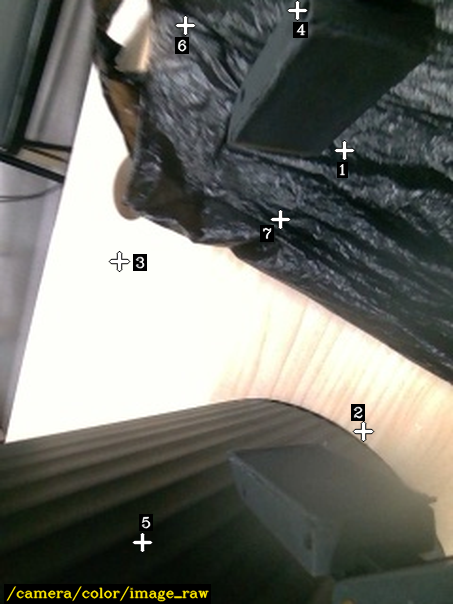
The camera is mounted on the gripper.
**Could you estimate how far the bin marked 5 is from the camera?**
That's 8.1 centimeters.

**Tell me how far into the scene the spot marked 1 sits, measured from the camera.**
It's about 18.7 centimeters away.

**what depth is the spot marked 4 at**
That's 7.0 centimeters.

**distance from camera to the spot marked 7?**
Looks like 20.5 centimeters.

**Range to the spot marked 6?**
Depth: 22.3 centimeters.

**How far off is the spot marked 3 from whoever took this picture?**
Close to 31.2 centimeters.

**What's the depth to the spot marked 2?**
Around 20.0 centimeters.

